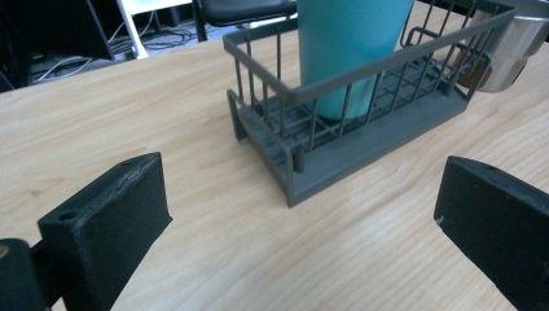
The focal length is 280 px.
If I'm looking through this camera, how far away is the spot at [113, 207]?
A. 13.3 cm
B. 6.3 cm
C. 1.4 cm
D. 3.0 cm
B
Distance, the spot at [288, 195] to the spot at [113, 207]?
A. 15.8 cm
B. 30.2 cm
A
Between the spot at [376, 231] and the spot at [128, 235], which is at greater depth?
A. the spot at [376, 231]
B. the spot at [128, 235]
A
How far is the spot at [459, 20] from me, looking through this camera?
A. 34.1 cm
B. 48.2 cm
B
